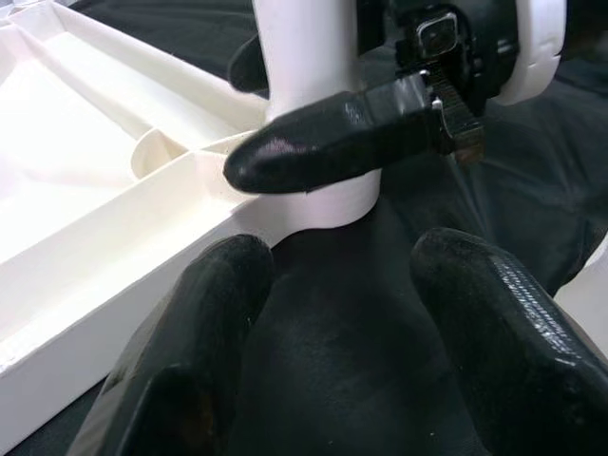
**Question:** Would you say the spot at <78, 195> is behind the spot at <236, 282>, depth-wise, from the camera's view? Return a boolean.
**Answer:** True

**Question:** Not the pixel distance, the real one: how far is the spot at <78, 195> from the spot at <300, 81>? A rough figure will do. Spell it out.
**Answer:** One hundred forty-eight millimetres.

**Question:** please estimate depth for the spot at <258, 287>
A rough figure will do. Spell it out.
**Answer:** Eighty-nine millimetres.

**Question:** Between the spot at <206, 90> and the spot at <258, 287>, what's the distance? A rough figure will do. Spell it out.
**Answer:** One hundred fifty-eight millimetres.

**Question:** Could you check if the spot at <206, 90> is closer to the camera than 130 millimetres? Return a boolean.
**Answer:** False

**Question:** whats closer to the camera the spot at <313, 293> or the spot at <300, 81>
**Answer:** The spot at <300, 81>.

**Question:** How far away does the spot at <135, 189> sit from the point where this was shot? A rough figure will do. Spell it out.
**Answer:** One hundred thirty-six millimetres.

